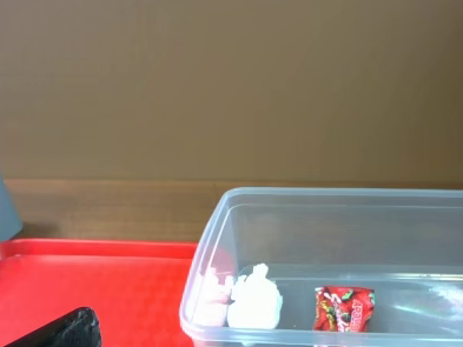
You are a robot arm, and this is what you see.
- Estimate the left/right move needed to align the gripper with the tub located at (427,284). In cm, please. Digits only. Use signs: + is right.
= 14.7
